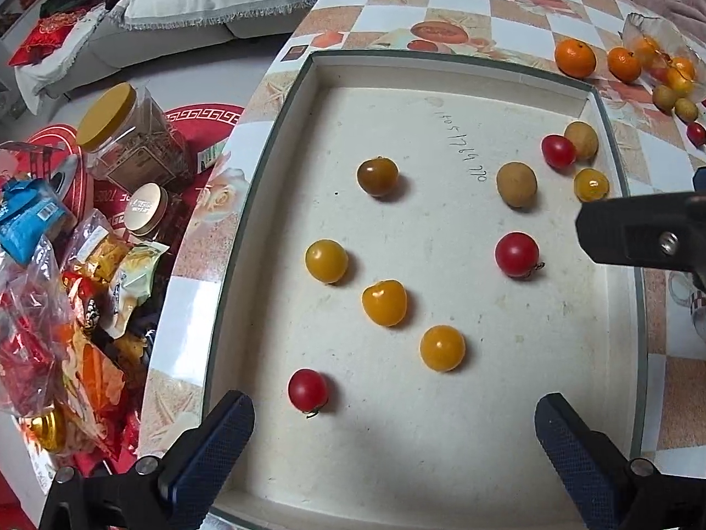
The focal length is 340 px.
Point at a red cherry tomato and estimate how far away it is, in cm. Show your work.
Pixel: (515, 254)
Edges: (501, 238), (532, 269)
Span in the image = sqrt((532 - 501)**2 + (269 - 238)**2) = 44 px
Actual span ~ 2.2 cm
Depth = focal length * actual span / span in the image = 340 * 2.2 / 44 = 17.0 cm
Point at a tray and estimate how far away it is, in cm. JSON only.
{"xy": [418, 464], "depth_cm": 15.4}
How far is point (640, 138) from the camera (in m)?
0.21
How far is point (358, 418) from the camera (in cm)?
16.1
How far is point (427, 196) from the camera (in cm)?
19.0
